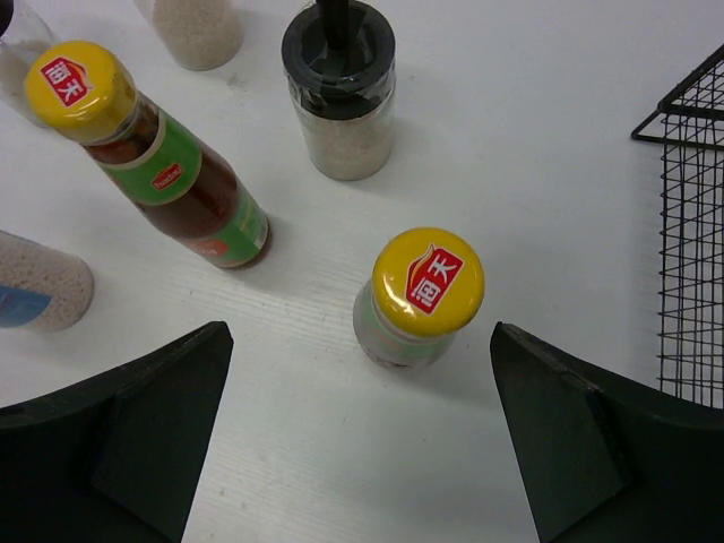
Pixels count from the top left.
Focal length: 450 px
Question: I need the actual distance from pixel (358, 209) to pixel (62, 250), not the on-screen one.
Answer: 0.22 m

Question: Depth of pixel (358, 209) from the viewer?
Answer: 0.33 m

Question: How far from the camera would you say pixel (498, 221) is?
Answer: 0.32 m

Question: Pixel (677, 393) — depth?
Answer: 0.29 m

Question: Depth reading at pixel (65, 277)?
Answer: 0.30 m

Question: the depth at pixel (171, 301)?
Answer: 0.32 m

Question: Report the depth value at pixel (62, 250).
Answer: 0.33 m

